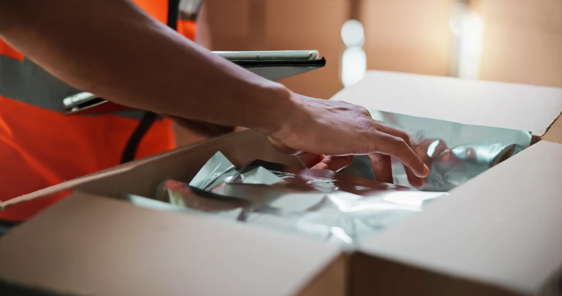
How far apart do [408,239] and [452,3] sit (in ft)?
2.80

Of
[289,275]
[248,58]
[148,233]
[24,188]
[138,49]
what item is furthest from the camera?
[24,188]

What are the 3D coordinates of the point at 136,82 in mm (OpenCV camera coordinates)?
(-126, -58, 427)

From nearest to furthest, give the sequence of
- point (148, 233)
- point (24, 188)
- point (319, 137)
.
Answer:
point (148, 233) → point (319, 137) → point (24, 188)

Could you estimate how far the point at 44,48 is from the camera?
416 mm

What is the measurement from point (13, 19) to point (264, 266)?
294 mm

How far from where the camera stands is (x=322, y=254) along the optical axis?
31cm

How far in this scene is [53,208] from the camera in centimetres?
39

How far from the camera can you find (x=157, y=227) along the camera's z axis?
0.36 m

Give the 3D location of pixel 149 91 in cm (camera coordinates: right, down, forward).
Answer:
(-12, -5, 43)

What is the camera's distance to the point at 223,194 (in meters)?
0.48

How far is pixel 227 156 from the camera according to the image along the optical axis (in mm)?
603

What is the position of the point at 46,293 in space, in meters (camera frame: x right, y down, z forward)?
(-0.14, 0.09, 0.30)

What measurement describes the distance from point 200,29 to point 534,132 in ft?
2.31

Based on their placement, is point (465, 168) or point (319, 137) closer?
point (319, 137)

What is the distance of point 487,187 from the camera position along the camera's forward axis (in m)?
0.42

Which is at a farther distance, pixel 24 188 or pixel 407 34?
pixel 407 34

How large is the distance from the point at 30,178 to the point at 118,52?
1.71ft

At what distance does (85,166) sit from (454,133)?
2.12 ft

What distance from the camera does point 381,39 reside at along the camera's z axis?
1.15 metres

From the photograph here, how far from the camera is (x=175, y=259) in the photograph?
32 centimetres

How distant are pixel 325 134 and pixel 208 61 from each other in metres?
0.15

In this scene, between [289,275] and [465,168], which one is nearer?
[289,275]
